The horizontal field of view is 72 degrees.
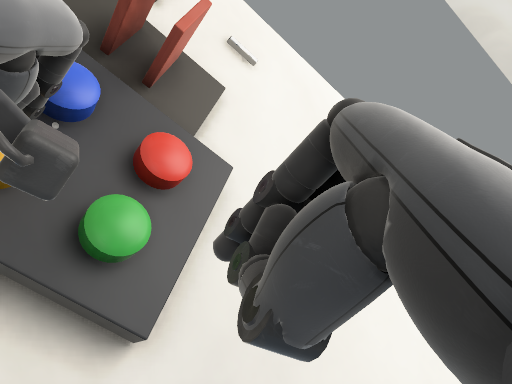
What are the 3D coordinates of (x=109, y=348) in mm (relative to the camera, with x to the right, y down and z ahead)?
(-129, 138, 308)

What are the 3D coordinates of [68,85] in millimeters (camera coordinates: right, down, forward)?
(-170, -97, 318)

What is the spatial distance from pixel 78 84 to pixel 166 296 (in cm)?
21.2

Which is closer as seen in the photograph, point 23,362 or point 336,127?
point 336,127

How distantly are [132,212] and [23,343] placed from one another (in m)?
0.129

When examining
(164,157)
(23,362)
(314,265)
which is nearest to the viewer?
(314,265)

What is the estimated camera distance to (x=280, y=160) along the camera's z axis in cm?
54.8

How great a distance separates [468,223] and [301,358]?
7.0cm

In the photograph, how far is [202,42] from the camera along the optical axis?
549 mm

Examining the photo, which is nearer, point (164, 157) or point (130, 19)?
point (164, 157)

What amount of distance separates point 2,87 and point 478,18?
234.6 cm

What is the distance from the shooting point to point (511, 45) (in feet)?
6.372

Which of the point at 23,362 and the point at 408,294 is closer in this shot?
the point at 408,294

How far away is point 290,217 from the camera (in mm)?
140

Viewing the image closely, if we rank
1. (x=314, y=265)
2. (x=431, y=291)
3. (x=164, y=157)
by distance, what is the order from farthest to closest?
(x=164, y=157) > (x=314, y=265) > (x=431, y=291)

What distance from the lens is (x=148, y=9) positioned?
0.426 m

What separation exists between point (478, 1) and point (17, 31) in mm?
2305

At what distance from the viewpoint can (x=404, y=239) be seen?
0.233ft

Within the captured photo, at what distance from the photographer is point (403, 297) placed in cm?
7.2

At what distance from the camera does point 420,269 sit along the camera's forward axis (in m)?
0.066

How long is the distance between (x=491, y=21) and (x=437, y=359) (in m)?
2.019

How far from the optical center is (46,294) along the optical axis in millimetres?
286

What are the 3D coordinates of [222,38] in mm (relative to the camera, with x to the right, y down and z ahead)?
(-56, -256, 584)
